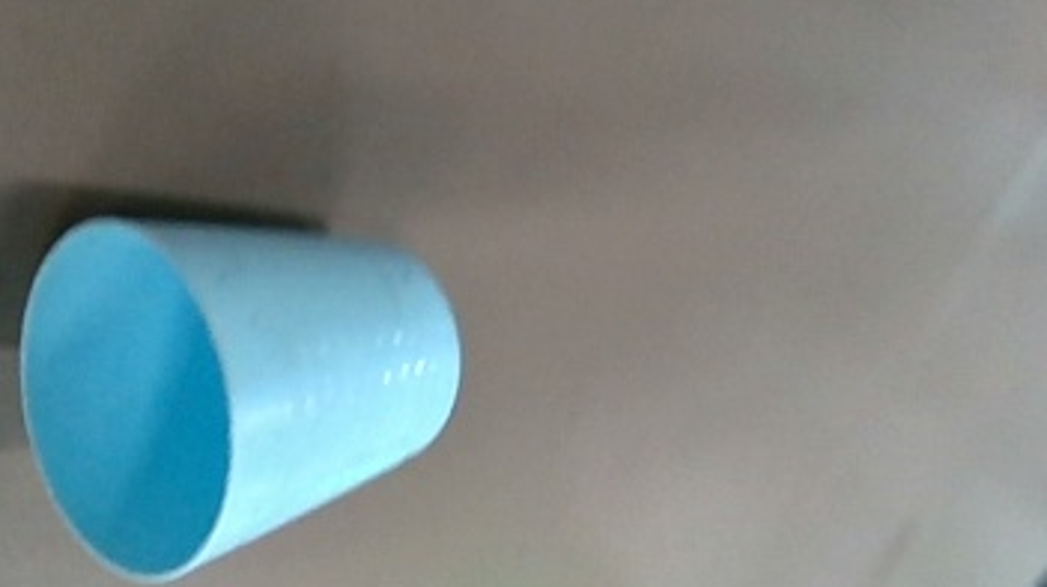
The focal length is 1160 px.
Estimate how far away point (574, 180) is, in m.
0.349
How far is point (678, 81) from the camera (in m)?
0.352
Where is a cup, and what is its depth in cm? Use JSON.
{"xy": [237, 391], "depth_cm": 22.1}
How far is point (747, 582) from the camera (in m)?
0.654
